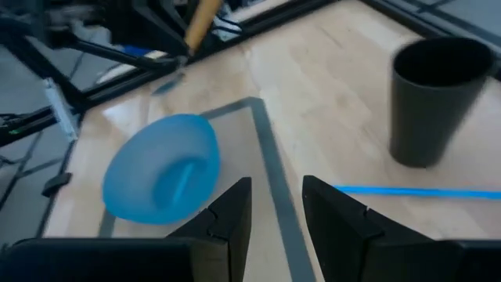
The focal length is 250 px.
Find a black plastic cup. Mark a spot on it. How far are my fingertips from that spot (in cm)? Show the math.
Where the fingertips would meet: pixel (276, 185), depth ≈ 10.9 cm
Black plastic cup: pixel (442, 66), depth ≈ 25.2 cm
Forward = object depth − fingertip depth = 25.2 − 10.9 = 14.3 cm
Right of the fingertips ≈ 18.1 cm
Down from the fingertips ≈ -9.5 cm
Distance = √(forward² + right² + down²) = √(14.3² + 18.1² + (-9.5)²) = 24.9 cm
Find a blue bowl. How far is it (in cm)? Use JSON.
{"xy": [160, 176], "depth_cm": 40.9}
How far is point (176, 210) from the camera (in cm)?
30.2
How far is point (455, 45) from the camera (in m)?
0.235
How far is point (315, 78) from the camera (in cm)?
45.4
